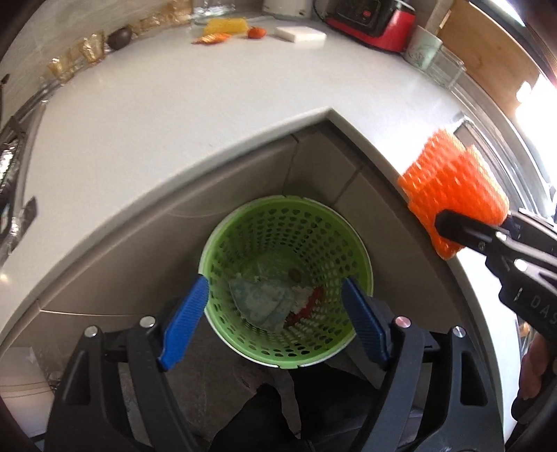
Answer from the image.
The surface at (x=221, y=110) and the surface at (x=174, y=61) are 18.9 cm apart.
Seen from the camera, the surface at (x=393, y=254) lies at a depth of 28.8 cm.
Ranking the surface at (x=221, y=110) and the surface at (x=447, y=146) by depth, the farther comes out as the surface at (x=221, y=110).
Of the surface at (x=410, y=90) and the surface at (x=419, y=289), the one nearer the lens is the surface at (x=419, y=289).
